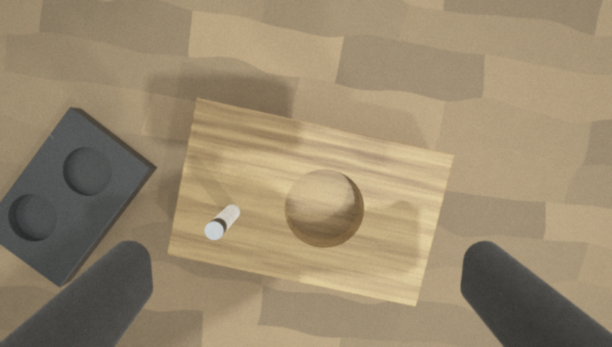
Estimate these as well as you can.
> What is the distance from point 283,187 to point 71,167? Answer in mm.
118
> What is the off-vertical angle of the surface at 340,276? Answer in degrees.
90
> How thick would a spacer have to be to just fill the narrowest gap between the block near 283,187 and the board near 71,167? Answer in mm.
23
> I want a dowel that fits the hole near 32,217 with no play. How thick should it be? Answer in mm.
26
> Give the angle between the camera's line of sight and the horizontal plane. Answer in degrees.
85
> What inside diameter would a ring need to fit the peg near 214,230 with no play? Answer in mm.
7
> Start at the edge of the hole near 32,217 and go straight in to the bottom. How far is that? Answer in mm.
6
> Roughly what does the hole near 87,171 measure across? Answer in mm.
26
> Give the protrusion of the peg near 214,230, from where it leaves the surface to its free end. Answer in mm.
36
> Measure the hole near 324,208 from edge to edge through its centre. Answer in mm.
38
